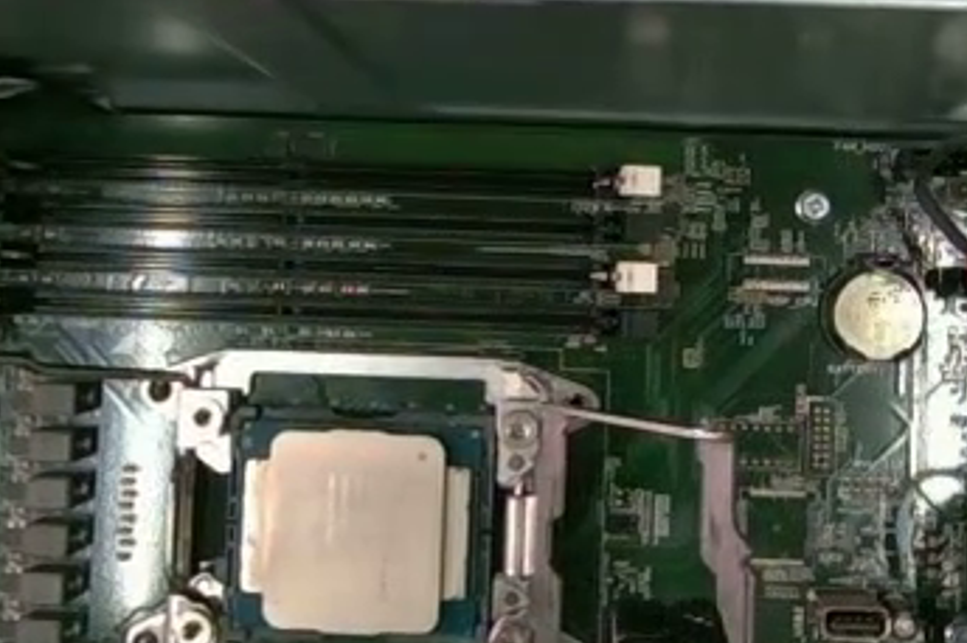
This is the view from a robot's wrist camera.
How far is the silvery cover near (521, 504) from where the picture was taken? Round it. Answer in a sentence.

The silvery cover near (521, 504) is at a depth of 24 cm.

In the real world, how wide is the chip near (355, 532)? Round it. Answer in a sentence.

The width across the chip near (355, 532) works out to 4 cm.

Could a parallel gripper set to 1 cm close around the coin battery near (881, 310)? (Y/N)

N

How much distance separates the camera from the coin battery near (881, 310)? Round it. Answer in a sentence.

Looking through the camera, the coin battery near (881, 310) is about 25 cm away.

